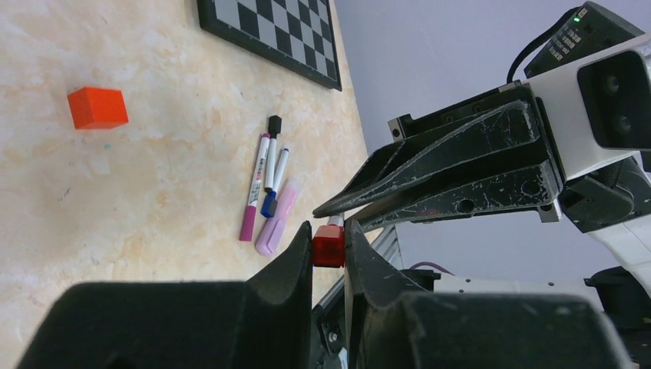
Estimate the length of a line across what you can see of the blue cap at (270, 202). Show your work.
Real size ≈ 3.4 cm
Edges: (266, 216), (274, 191)
Apparent size = √((274 − 266)² + (216 − 191)²) = 26 px
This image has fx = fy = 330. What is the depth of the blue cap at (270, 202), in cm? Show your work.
Distance = focal length × real size / apparent size = 330 × 3.4 / 26 = 43.2 cm
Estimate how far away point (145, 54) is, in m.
0.295
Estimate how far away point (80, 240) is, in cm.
23.1
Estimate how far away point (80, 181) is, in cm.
23.6
